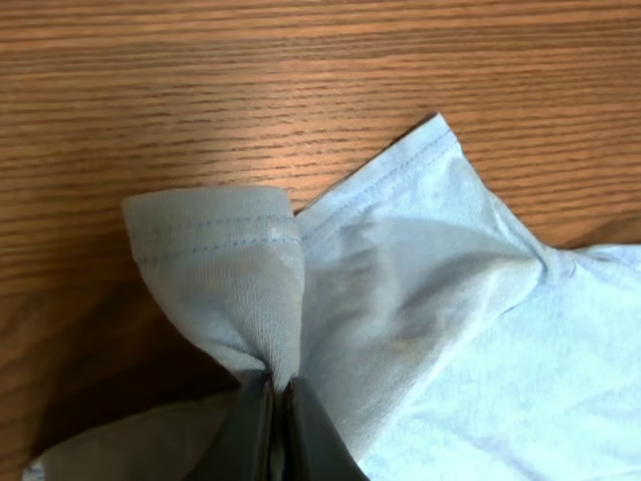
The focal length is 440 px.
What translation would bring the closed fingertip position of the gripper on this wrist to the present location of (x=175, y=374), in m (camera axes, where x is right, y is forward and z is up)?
(-0.050, 0.078, -0.021)

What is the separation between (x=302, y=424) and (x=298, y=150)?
0.13 metres

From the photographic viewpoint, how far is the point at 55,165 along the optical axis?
0.15 m

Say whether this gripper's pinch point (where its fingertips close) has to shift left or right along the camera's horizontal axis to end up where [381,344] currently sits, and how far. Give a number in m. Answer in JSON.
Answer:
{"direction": "right", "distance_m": 0.035}

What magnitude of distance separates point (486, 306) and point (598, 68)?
12.6cm

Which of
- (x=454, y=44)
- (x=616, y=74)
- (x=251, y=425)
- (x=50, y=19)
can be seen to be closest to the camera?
(x=251, y=425)

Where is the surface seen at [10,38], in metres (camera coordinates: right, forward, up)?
(-0.114, 0.148, 0.075)

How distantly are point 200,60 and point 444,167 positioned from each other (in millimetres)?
110

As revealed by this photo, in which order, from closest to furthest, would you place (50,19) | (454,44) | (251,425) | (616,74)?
(251,425)
(50,19)
(454,44)
(616,74)

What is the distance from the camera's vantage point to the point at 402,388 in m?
0.18

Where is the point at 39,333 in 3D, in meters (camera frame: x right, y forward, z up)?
(-0.109, 0.158, -0.036)

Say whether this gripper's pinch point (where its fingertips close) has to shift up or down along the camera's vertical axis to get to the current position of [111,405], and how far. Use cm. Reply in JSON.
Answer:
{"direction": "down", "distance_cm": 3.3}

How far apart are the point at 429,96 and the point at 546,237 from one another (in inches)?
3.46

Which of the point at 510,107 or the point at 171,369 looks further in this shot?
the point at 510,107

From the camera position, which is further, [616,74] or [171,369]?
[616,74]

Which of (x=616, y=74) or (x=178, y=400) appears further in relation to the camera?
(x=616, y=74)

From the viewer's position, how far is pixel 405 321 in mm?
190

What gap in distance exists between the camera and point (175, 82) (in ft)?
0.54

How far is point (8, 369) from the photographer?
15.6cm

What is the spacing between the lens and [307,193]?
0.18 metres

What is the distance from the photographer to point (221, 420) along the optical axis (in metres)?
0.17

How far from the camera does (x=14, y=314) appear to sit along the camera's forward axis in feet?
0.51

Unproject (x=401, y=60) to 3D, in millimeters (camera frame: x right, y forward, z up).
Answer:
(34, 189, 77)

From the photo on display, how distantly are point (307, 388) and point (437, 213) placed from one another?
127mm

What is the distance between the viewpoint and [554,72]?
8.25 inches

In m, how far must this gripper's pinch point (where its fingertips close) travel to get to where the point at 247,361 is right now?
0.01

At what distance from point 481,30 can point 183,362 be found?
0.633ft
